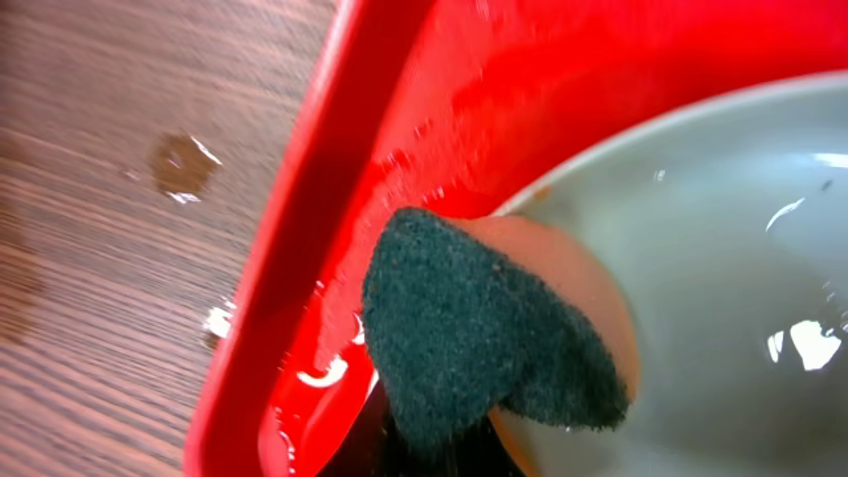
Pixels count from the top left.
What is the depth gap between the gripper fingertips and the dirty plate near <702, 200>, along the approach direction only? I'd say 0.017 meters.
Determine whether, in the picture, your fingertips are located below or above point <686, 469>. The fingertips appear above point <686, 469> in the picture.
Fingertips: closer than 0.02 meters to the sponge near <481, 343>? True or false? False.
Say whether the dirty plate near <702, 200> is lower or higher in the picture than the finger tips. In the picture, the dirty plate near <702, 200> appears higher than the finger tips.
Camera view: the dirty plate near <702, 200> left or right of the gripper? Hmm, right.
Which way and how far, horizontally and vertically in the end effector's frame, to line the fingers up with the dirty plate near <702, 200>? It's 0.061 meters right and 0.039 meters up in the gripper's frame.
